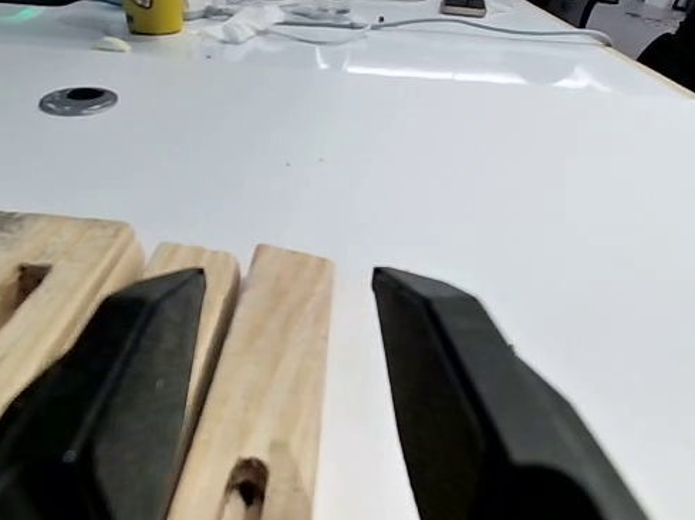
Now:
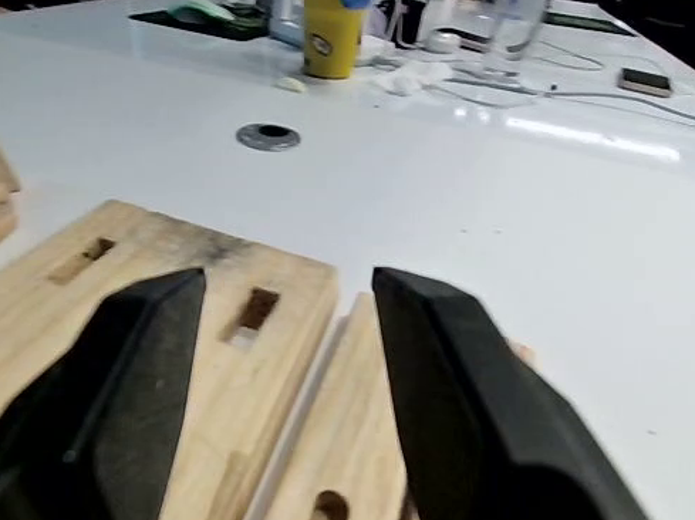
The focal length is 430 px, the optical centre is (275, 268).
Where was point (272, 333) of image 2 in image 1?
[31, 311]
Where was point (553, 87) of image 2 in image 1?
[381, 19]
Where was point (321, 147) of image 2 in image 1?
[142, 104]
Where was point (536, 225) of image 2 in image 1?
[360, 149]
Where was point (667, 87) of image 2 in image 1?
[483, 7]
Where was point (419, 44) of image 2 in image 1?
out of view
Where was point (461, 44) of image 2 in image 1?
out of view
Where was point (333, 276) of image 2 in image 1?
[123, 232]
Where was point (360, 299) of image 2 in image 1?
[153, 252]
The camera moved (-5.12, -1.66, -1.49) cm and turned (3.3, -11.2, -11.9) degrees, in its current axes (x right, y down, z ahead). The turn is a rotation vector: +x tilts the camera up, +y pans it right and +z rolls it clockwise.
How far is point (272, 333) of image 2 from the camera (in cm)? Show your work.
Same point in image 1: (31, 311)
Lens distortion: small
Without the rotation = (31, 311) rotated by (-3.3, 11.2, 11.9) degrees = (125, 292)
Disparity in x = 125 - 272 = -147 px
Pixels from centre = 125 - 275 = -150 px
Depth = (focal length * move right - pixels from centre * move ahead) / disparity = (430 * (-5.12) - (-150) * (-1.49)) / (-147) = (-2201.6 - 223.5) / (-147) = -2425.1 / (-147) = 16.5 cm
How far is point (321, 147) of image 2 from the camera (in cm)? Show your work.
Same point in image 1: (142, 104)
Lens distortion: small
Without the rotation = (142, 104) rotated by (-3.3, 11.2, 11.9) degrees = (263, 122)
Disparity in x = 263 - 321 = -58 px
Pixels from centre = 263 - 275 = -12 px
Depth = (focal length * move right - pixels from centre * move ahead) / disparity = (430 * (-5.12) - (-12) * (-1.49)) / (-58) = (-2201.6 - 17.88) / (-58) = -2219.48 / (-58) = 38.3 cm
